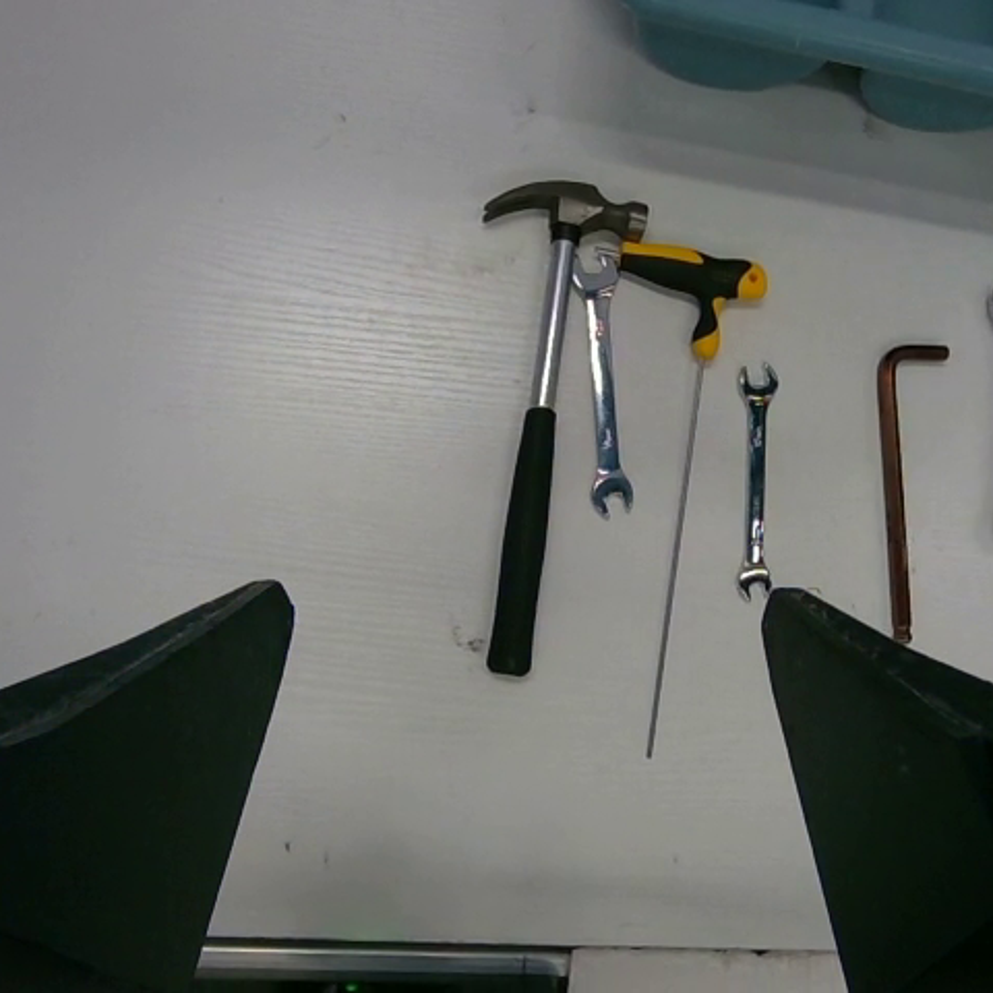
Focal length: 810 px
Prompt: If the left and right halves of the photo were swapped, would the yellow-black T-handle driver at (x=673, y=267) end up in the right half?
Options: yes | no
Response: no

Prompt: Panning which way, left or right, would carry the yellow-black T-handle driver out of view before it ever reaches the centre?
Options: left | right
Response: left

